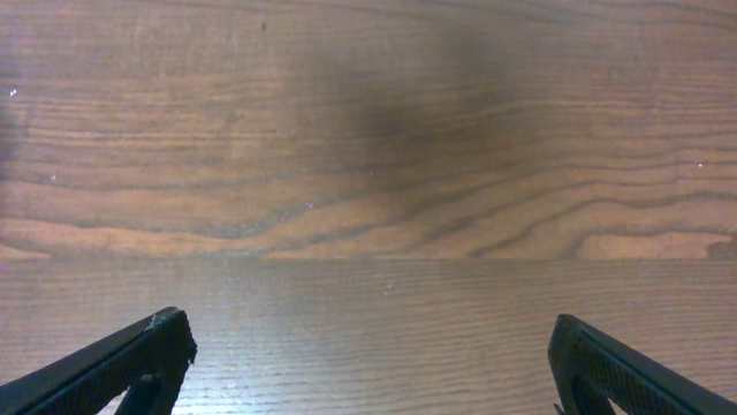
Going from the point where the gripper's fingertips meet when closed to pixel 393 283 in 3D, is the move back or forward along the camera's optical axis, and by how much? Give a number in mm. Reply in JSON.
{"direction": "forward", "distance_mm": 164}

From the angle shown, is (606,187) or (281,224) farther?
(606,187)

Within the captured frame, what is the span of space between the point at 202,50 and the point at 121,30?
0.062 meters

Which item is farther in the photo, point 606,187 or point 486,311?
point 606,187

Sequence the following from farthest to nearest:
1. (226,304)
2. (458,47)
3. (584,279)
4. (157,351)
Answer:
(458,47) → (584,279) → (226,304) → (157,351)

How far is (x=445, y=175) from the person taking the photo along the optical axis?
276 mm

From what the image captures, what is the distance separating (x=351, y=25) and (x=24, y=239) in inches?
10.87

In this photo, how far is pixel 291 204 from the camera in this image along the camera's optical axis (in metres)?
0.264

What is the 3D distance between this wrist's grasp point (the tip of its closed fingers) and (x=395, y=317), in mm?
166

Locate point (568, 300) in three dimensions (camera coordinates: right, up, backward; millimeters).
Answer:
(145, -67, -265)

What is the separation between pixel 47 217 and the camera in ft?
0.822

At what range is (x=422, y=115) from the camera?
28.4cm

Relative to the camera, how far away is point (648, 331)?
265mm

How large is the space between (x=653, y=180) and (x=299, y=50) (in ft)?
0.959

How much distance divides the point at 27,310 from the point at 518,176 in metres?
0.347

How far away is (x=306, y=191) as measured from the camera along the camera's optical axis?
267 millimetres

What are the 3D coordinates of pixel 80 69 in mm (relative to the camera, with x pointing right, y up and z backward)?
(-210, 100, -272)

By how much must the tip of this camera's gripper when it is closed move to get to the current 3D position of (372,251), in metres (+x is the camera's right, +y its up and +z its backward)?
(0.005, 0.003, -0.167)

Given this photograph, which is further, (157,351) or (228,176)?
(228,176)

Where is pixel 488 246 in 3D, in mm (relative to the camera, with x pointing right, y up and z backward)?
(89, -29, -268)

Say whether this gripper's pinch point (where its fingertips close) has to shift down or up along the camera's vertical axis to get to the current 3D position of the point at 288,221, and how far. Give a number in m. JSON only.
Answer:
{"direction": "up", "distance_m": 0.024}

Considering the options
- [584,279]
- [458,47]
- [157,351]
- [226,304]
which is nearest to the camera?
[157,351]

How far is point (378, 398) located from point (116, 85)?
28.8 centimetres

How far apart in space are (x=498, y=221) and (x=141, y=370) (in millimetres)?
244

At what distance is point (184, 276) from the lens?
0.819 ft

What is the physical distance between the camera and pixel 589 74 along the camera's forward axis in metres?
0.302

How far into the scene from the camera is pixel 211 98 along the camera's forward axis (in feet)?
0.902
